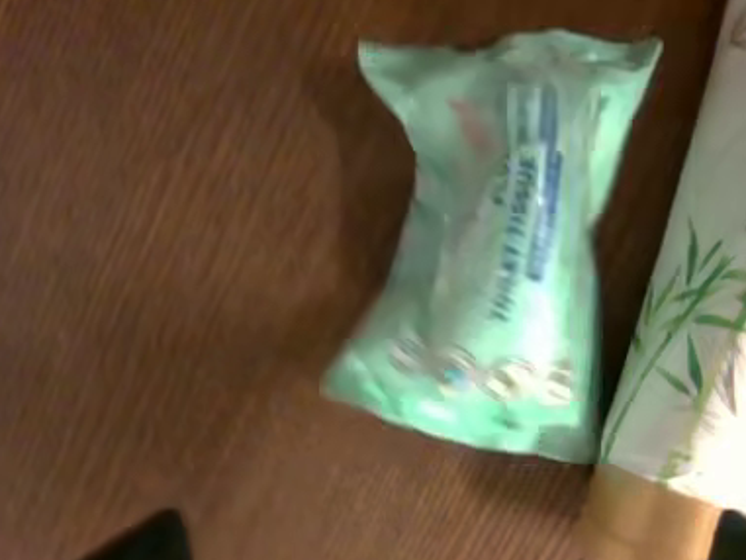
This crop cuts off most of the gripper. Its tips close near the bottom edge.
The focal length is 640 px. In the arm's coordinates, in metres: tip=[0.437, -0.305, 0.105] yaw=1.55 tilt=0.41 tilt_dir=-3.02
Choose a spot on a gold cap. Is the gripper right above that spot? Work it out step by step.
Gold cap: pixel (652, 533)
Going straight down, the gripper lands at: (456, 439)
Gap right in the picture: about 0.050 m
Gap up in the picture: about -0.022 m
Picture right, in the arm's axes = (cos(yaw), sin(yaw)) = (cos(1.55), sin(1.55)) = (0.021, 1.000)
Picture up, in the arm's axes = (-sin(yaw), cos(yaw)) = (-1.000, 0.021)
Move = gap right * picture right + gap up * picture up = 0.050 * (0.021, 1.000) + (-0.022) * (-1.000, 0.021) = (0.023, 0.050) m
New position = tip + move = (0.437, -0.305) + (0.023, 0.050) = (0.460, -0.255) m
Distance to move = sqrt(0.023^2 + 0.050^2) = 0.055 m
Lined up (within 0.02 m)? 0.055 >= 0.02, so no
